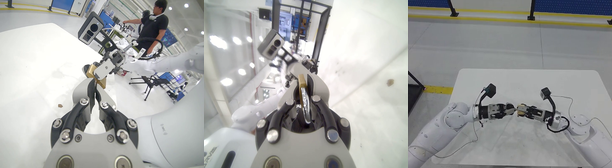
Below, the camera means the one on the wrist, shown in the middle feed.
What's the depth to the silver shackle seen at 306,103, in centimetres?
Estimated at 10 cm.

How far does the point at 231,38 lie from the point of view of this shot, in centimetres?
Somewhere near 311 cm.

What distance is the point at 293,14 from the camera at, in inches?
Depth: 118 in.

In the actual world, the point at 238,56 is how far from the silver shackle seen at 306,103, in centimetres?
Close to 495 cm.

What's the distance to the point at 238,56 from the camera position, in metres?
The camera is 3.60 m from the point at 238,56.

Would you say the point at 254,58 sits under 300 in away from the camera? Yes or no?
Yes.

